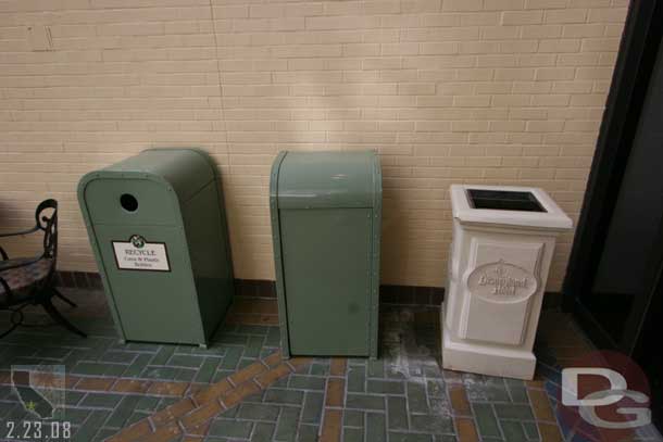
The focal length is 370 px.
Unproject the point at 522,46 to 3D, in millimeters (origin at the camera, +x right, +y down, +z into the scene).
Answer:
(1310, -1202, 2543)

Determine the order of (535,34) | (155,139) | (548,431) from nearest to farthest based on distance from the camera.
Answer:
(548,431), (535,34), (155,139)

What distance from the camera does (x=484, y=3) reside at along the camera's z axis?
8.14ft

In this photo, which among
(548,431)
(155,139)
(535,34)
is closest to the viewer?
(548,431)

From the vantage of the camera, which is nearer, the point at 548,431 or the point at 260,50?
the point at 548,431

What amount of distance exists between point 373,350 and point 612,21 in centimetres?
273

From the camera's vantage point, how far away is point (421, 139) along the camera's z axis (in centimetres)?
284

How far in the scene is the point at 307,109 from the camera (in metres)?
2.85

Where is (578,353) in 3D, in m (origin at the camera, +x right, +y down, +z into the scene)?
(1.80, 0.97, 2.70)

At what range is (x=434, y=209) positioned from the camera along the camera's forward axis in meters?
3.03

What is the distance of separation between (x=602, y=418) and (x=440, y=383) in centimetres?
92

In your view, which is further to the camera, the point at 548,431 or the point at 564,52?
the point at 564,52

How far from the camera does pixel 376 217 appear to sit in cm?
229

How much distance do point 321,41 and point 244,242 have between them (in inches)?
69.6

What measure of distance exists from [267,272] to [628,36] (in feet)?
10.4

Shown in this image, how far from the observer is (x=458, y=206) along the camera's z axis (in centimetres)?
229

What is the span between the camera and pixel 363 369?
8.54 ft

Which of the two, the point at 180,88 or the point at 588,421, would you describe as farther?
the point at 180,88

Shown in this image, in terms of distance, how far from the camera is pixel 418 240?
124 inches

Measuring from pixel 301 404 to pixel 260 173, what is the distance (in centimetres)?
177

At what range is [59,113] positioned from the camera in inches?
121

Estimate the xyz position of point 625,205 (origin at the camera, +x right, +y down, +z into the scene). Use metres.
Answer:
(2.16, -0.11, 2.72)

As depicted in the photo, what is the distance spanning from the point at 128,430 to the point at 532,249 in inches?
102
